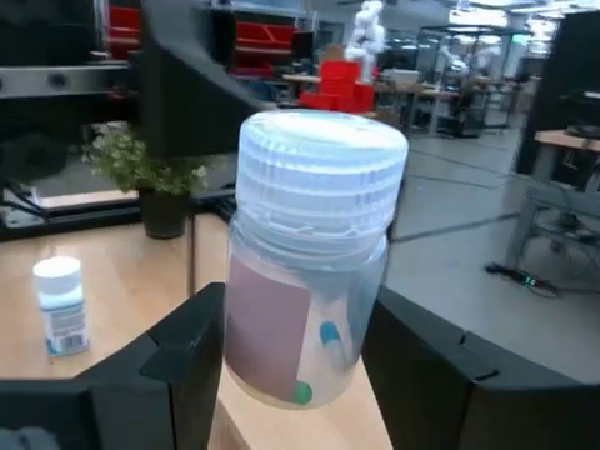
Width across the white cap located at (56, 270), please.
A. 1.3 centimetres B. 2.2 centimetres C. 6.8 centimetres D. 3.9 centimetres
D
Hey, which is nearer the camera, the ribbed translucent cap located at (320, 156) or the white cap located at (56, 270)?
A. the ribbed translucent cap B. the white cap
A
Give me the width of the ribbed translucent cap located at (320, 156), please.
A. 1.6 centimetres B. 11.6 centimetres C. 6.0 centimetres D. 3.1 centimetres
D
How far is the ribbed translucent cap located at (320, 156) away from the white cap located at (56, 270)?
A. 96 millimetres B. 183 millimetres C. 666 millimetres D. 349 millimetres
D
